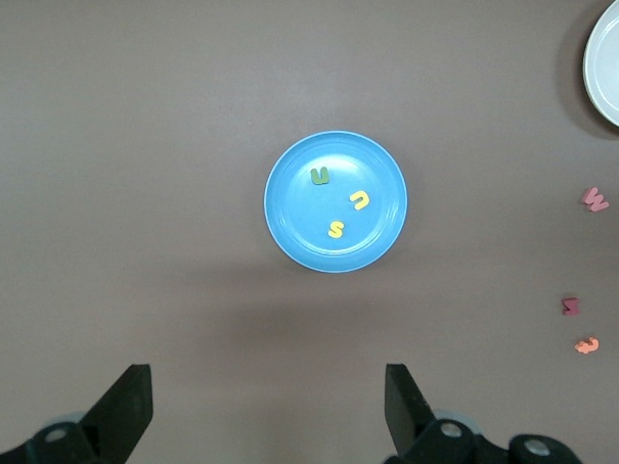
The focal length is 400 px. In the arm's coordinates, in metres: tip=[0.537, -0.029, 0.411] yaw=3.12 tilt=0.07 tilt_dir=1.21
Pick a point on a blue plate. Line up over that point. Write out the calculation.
Blue plate: at (292, 229)
Spot straight below the gripper: (294, 222)
Offset right in the image ≈ -0.005 m
Offset up in the image ≈ -0.010 m
Image right, in the arm's axes = (cos(yaw), sin(yaw)) = (cos(3.12), sin(3.12)) = (-1.000, 0.022)
Image up, in the arm's axes = (-sin(yaw), cos(yaw)) = (-0.022, -1.000)
Move = offset right × image right + offset up × image up = -0.005 × (-1.000, 0.022) + (-0.010) × (-0.022, -1.000) = (0.005, 0.010) m
Target = tip + move = (0.537, -0.029) + (0.005, 0.010) = (0.542, -0.019) m
Length of the move = √(0.005² + 0.010²) = 0.011 m
Lined up to begin with (within 0.02 m)? 0.011 < 0.02, so yes
